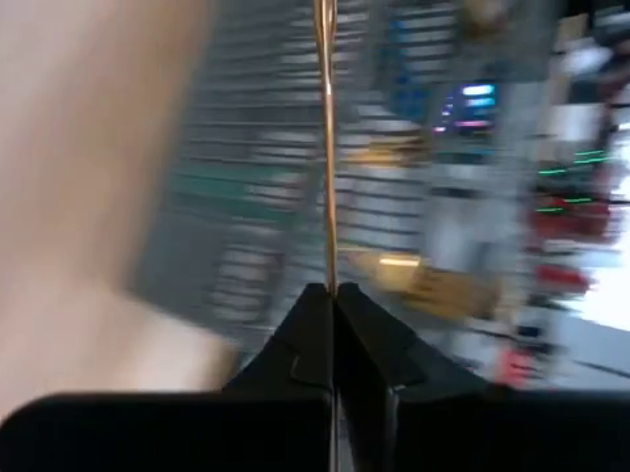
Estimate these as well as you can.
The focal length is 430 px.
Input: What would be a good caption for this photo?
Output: A dark gripper points toward a thin copper-coloured strand in front of a blurry, cluttered background.
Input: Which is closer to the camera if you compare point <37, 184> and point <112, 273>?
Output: Point <37, 184>
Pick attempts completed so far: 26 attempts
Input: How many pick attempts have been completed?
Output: 26 attempts
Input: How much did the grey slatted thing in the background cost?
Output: Can't tell from the photo.
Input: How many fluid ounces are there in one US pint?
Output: There are 16 US fluid ounces in one US pint.
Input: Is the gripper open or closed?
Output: It looks closed.
